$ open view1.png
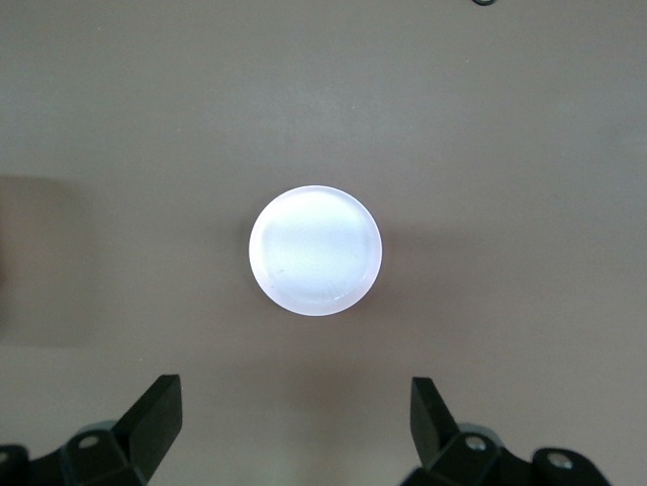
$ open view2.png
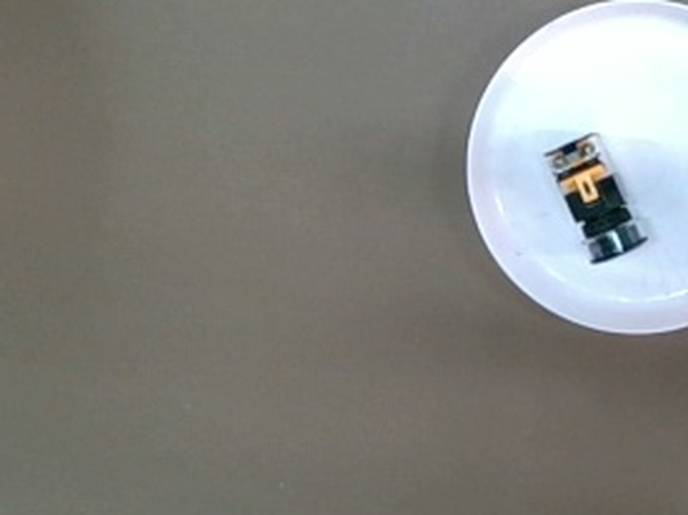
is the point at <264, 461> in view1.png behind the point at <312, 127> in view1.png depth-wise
Yes
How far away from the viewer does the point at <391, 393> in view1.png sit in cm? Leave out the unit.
59.4
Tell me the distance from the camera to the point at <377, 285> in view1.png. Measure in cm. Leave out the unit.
56.9
